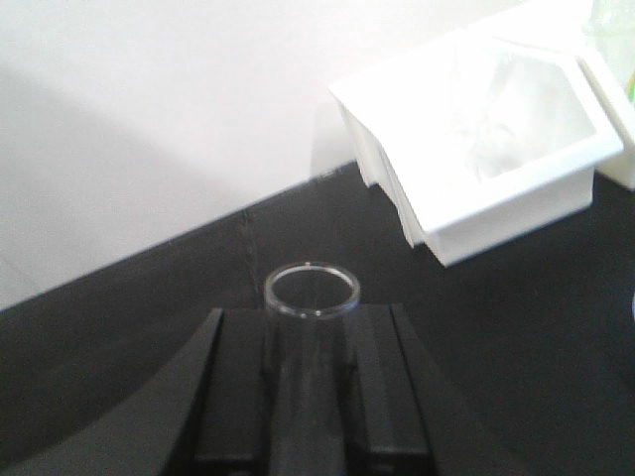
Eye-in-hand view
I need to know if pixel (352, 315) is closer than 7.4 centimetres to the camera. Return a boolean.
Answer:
False
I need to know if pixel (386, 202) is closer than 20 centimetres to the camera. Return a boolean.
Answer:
False
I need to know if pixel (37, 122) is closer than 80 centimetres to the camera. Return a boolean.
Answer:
True
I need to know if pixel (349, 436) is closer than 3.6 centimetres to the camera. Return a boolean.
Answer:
False
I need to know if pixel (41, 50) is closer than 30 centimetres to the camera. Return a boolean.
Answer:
False
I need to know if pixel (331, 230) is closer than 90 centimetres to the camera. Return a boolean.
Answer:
True
